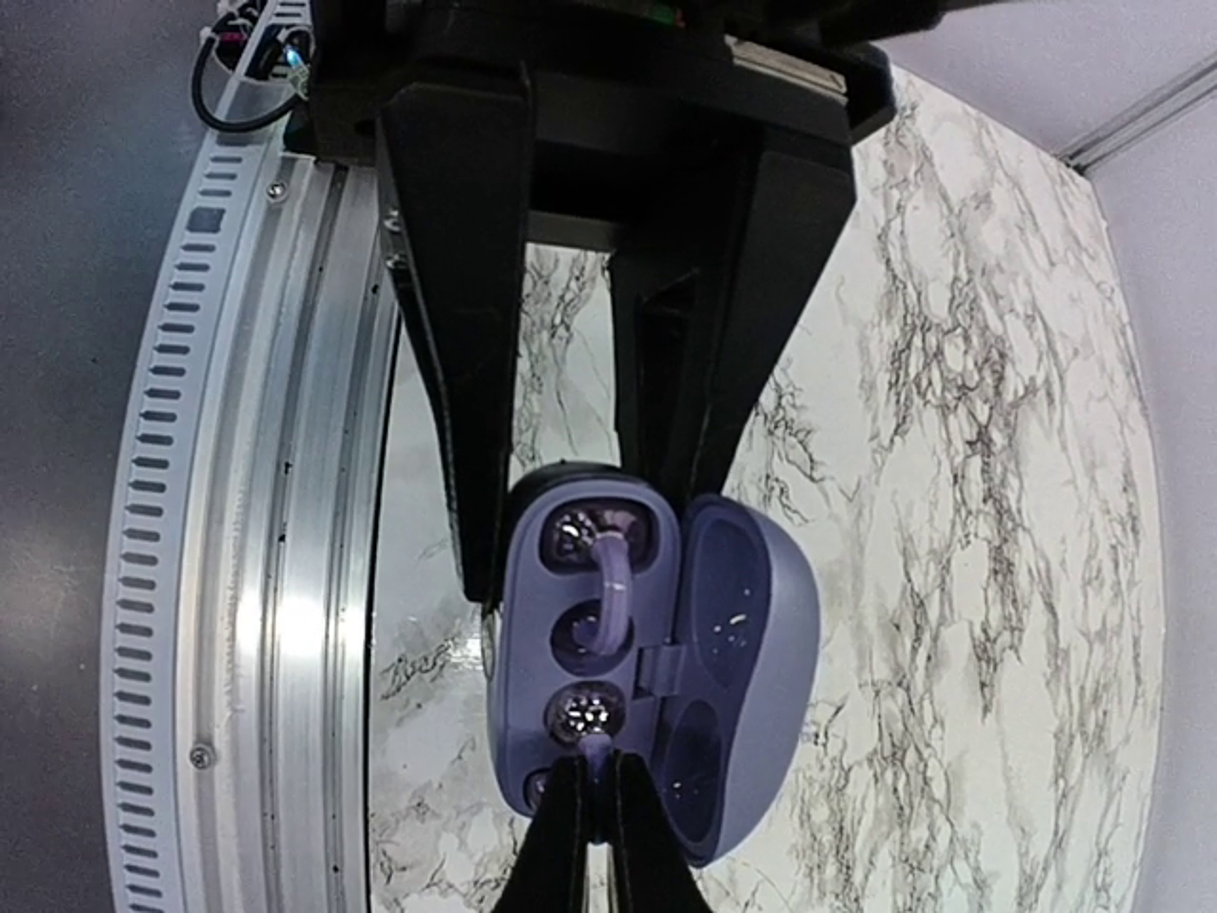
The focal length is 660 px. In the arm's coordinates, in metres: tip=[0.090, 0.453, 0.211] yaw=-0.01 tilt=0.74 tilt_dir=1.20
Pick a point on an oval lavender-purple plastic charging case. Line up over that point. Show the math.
Oval lavender-purple plastic charging case: pixel (715, 670)
Where the gripper would land: (457, 667)
Gap right in the picture ≈ 0.015 m
Gap up in the picture ≈ 0.019 m
Picture right, in the arm's axes = (cos(yaw), sin(yaw)) = (cos(-0.01), sin(-0.01)) = (1.000, -0.010)
Picture up, in the arm's axes = (-sin(yaw), cos(yaw)) = (0.010, 1.000)
Move = gap right * picture right + gap up * picture up = 0.015 * (1.000, -0.010) + 0.019 * (0.010, 1.000) = (0.015, 0.019) m
Goal = tip + move = (0.090, 0.453) + (0.015, 0.019) = (0.105, 0.472) m
Distance to move = sqrt(0.015^2 + 0.019^2) = 0.024 m
Lined up before moving (within 0.02 m)? 0.024 >= 0.02, so no
